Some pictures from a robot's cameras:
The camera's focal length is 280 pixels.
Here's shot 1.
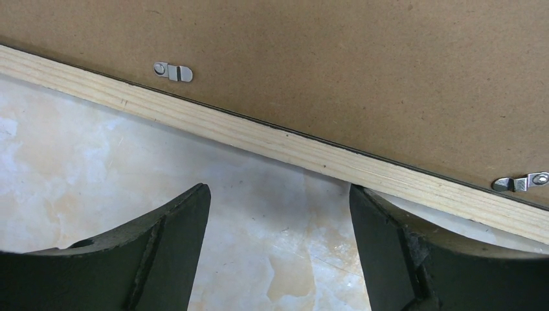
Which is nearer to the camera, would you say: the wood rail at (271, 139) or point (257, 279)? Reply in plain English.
That's the wood rail at (271, 139).
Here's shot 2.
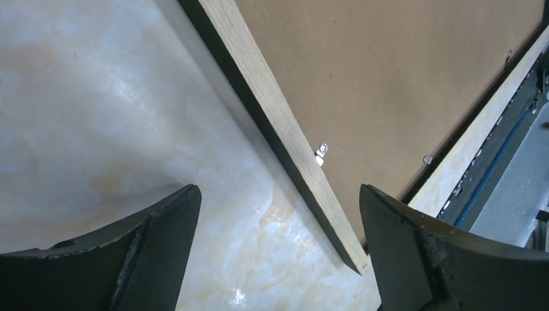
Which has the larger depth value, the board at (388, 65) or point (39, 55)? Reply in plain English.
The board at (388, 65) is the more distant one.
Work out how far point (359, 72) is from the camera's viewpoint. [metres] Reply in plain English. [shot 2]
Close to 0.203m.
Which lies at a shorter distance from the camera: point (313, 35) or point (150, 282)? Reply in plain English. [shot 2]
I'd say point (150, 282).
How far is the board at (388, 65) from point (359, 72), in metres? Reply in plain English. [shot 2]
I'd say 0.033m.
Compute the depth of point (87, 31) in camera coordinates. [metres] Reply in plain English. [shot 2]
Estimated at 0.112m.
